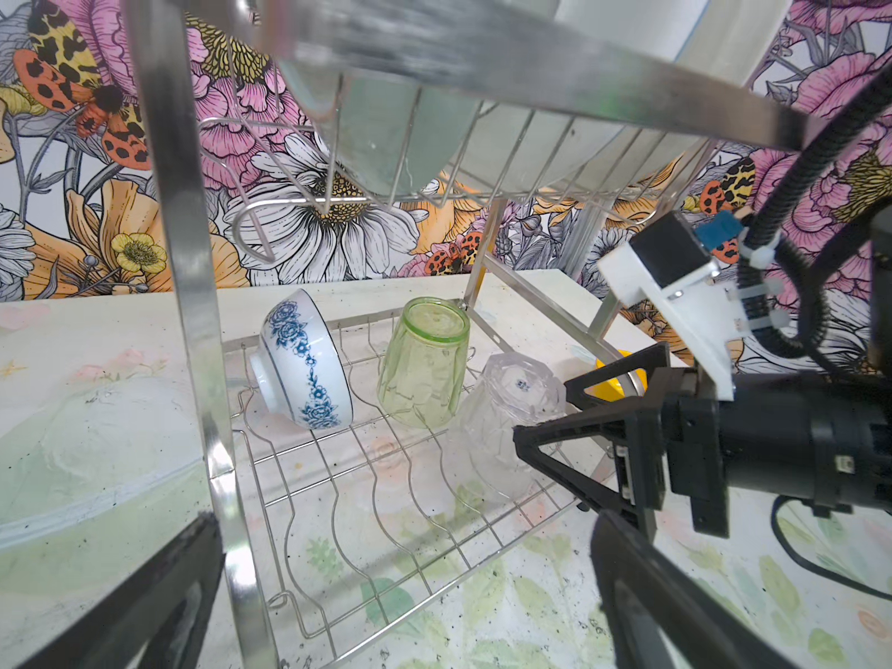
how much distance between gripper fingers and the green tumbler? about 0.226m
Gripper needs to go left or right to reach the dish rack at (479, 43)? right
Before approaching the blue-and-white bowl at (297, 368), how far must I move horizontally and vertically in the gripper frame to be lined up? left: 0.078m, then down: 0.063m
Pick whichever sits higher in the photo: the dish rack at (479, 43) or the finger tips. the dish rack at (479, 43)
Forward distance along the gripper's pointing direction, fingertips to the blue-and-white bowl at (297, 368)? about 0.171m
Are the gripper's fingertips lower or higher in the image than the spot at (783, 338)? lower
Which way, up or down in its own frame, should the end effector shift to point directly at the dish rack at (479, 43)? up
